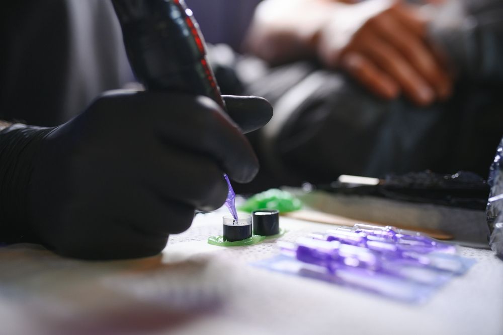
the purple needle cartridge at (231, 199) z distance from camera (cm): 25.0
